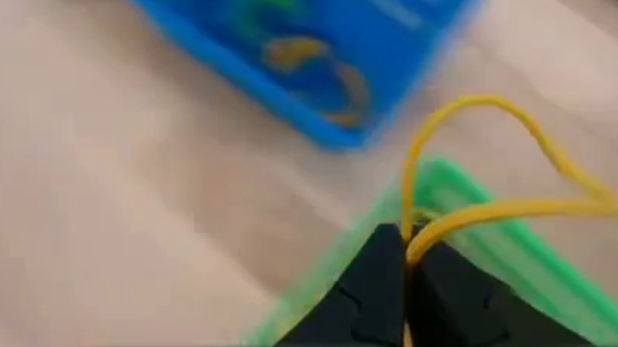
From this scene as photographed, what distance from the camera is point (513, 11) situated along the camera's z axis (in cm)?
30.2

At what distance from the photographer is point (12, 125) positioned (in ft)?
0.90

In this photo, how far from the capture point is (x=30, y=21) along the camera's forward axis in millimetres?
294

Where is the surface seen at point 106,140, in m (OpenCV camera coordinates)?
(-0.107, -0.018, 0.272)

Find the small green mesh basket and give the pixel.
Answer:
(558, 280)

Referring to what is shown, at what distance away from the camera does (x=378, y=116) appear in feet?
0.70

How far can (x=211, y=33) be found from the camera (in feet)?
0.94

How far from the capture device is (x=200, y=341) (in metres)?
0.24

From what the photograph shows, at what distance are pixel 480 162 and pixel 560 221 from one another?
0.05 meters

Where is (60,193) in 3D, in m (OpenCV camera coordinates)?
(-0.125, 0.010, 0.262)

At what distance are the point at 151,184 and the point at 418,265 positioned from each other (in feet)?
0.68

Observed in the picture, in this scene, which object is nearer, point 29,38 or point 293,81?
point 293,81

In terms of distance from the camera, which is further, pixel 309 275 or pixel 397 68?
pixel 397 68

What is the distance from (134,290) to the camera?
247 millimetres

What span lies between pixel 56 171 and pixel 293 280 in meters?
0.14

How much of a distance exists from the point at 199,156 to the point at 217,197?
0.03 meters

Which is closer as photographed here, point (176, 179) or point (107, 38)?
point (176, 179)

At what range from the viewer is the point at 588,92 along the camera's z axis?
28.3cm
